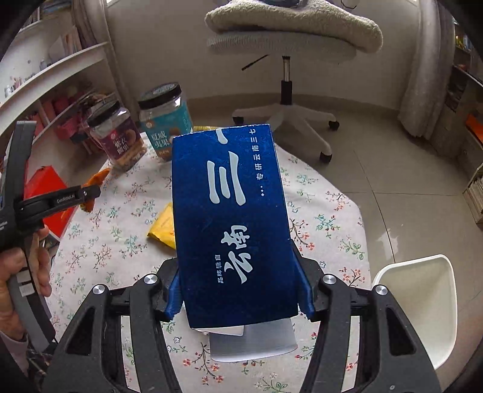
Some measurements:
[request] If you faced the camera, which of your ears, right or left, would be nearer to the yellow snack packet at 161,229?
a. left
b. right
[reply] b
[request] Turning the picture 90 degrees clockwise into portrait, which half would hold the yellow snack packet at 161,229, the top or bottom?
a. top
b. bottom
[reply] a
